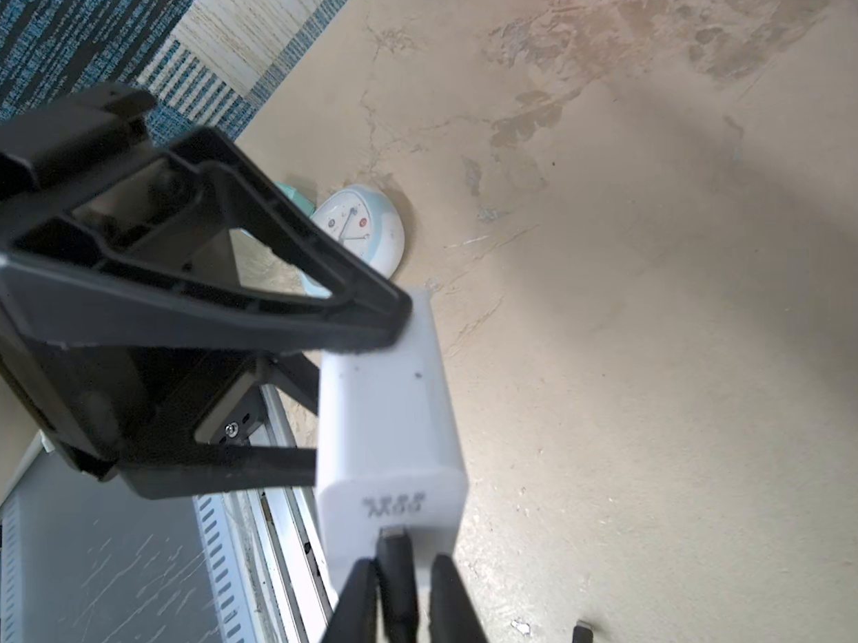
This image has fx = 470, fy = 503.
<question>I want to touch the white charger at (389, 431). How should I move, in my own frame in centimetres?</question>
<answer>left by 0.4 / up by 2.8 / forward by 1.3</answer>
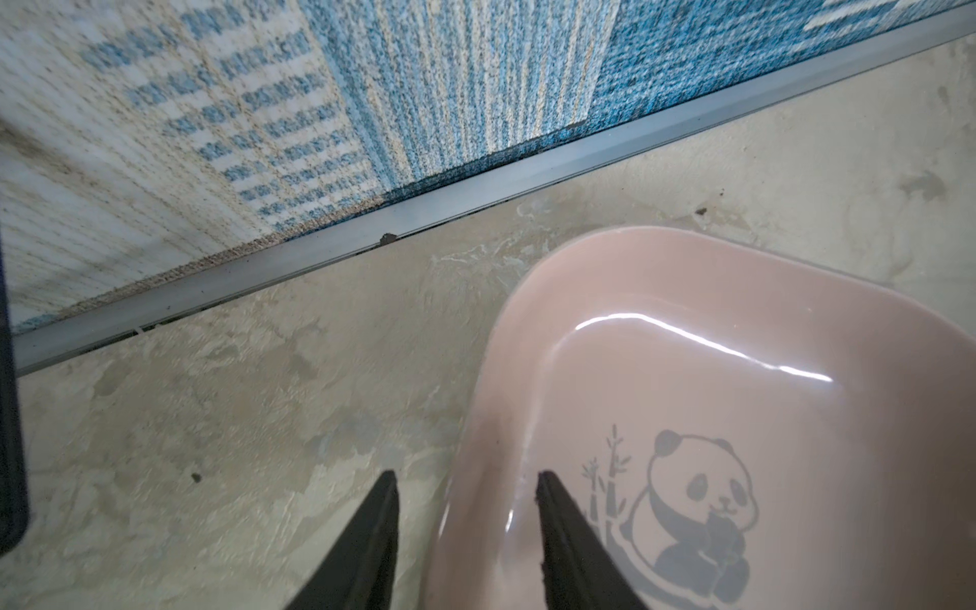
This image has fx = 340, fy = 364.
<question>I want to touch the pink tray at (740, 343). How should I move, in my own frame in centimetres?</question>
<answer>right by 10.0 / up by 1.6 / forward by 4.3</answer>
